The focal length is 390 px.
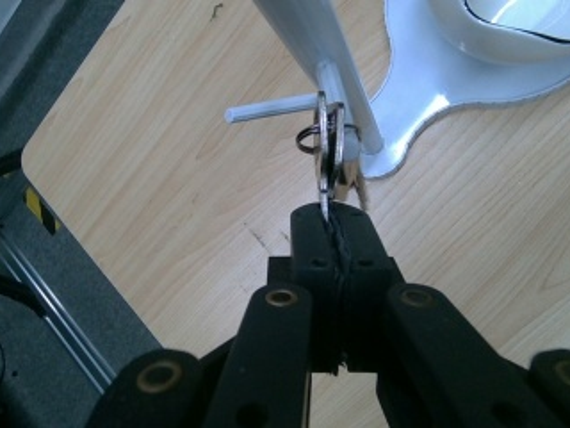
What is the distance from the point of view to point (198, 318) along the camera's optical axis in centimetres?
37.3

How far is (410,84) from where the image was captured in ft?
1.002

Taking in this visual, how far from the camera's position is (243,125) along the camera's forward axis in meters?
0.362

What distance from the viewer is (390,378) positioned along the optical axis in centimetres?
7.5

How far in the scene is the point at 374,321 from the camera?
0.265ft

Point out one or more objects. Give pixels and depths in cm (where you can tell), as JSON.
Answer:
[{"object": "key ring", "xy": [325, 152]}, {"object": "peg", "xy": [269, 109], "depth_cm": 19.2}]

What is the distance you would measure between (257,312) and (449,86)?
288 millimetres

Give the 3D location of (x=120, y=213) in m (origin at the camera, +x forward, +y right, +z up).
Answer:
(0.404, -0.172, 0.001)

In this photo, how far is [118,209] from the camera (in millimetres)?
404

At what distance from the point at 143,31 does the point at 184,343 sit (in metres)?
0.320

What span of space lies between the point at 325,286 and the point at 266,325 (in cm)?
1.9

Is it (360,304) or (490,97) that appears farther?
(490,97)

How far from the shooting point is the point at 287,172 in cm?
34.8

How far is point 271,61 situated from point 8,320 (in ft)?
4.533

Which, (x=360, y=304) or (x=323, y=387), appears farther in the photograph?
(x=323, y=387)

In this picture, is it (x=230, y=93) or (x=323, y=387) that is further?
(x=230, y=93)

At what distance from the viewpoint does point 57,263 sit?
3.971 ft

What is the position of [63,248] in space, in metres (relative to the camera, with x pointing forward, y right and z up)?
(1.204, -0.692, -0.109)
